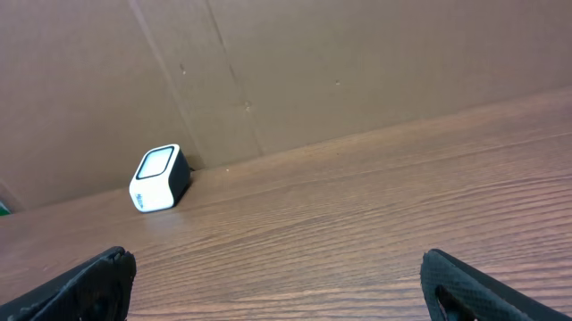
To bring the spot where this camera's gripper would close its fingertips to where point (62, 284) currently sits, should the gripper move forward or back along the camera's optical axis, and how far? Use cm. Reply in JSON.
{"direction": "back", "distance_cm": 2.7}

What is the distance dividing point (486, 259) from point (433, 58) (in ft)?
1.284

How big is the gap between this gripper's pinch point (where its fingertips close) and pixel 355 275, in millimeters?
240

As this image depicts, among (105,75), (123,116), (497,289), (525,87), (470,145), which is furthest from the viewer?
(123,116)

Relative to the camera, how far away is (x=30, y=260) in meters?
0.542

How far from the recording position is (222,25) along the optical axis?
1.790ft

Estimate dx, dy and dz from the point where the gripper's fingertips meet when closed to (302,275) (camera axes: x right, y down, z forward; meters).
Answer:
(0.022, 0.096, 0.230)

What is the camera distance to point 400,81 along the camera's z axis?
0.558 metres

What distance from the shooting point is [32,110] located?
680mm

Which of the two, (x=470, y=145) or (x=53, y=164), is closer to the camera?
(x=470, y=145)

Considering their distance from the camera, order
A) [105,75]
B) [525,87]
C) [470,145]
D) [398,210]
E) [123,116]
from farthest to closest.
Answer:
[123,116]
[105,75]
[525,87]
[470,145]
[398,210]

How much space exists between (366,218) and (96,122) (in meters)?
0.644

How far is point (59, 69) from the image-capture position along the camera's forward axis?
624 millimetres

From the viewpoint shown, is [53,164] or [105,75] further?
[53,164]

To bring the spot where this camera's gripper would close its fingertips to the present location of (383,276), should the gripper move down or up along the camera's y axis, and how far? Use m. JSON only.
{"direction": "down", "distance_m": 0.085}

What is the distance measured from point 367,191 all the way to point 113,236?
459mm

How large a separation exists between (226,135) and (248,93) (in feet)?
0.375

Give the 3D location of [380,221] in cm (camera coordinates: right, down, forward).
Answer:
(12.2, 7.8, 36.4)

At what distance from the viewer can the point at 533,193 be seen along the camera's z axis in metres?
0.330

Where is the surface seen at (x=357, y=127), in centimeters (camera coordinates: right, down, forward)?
(15.7, -6.6, 61.1)

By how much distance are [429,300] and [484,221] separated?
286 mm

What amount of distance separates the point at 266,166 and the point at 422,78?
34.8 cm

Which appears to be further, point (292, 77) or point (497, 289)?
point (292, 77)

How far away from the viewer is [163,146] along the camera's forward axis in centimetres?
68.3

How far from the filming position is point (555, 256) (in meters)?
0.259

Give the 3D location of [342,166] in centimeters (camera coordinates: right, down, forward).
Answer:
(10.5, 1.2, 51.4)

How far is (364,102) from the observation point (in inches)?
22.99
